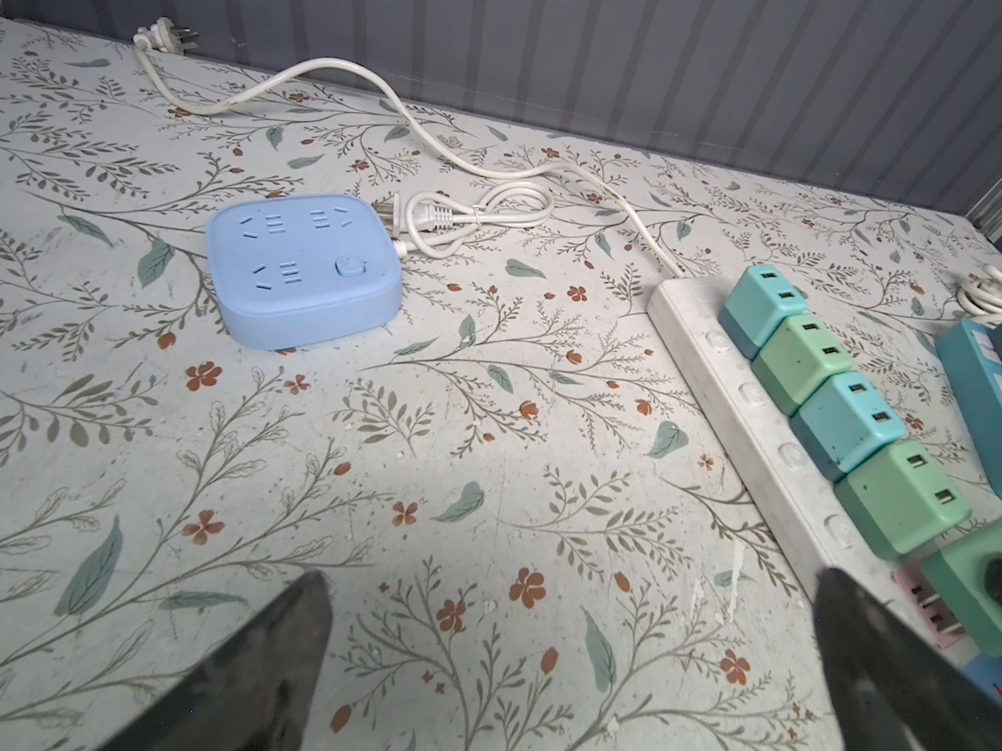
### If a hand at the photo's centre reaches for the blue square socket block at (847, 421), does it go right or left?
Right

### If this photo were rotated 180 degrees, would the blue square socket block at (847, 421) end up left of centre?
Yes

